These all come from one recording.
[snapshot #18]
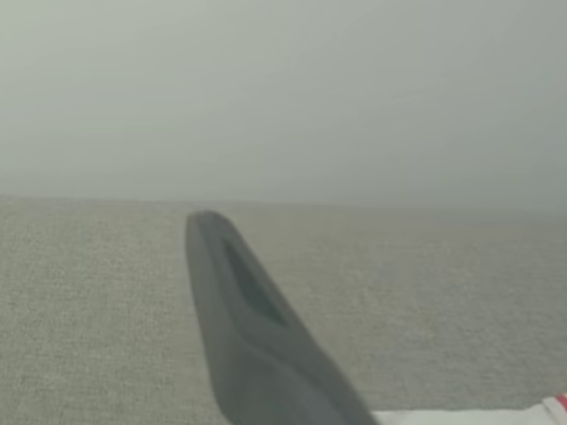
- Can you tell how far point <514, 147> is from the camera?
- approximately 68.6 cm
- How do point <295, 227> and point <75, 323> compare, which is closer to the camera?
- point <75, 323>
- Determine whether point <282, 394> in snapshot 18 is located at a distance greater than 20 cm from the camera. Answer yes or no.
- no
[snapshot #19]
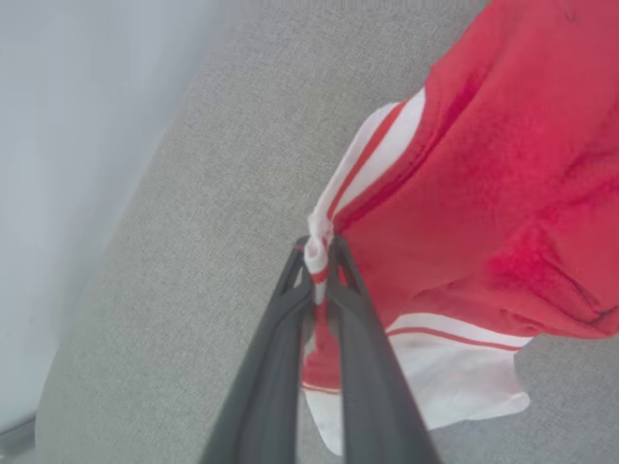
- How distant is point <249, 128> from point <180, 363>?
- approximately 21.9 cm
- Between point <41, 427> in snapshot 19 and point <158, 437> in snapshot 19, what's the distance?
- approximately 20.3 cm
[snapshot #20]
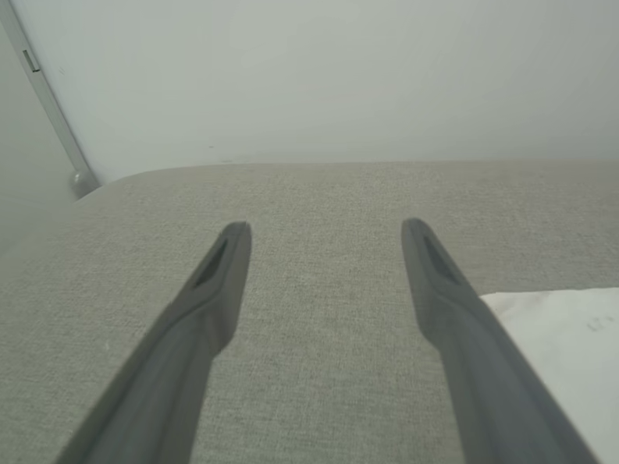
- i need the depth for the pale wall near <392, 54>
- approximately 52.1 cm
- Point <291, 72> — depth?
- approximately 57.8 cm
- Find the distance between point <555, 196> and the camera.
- approximately 29.9 cm
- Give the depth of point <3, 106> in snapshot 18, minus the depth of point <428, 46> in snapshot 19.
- 40.9 cm
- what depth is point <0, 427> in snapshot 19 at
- approximately 63.0 cm
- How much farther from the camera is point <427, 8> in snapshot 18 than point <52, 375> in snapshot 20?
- 38.4 cm
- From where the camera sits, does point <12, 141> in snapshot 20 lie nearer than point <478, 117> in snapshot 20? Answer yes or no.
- no
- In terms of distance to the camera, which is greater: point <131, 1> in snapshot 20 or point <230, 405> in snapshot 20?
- point <131, 1> in snapshot 20
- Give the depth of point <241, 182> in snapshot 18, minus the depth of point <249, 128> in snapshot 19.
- 40.6 cm
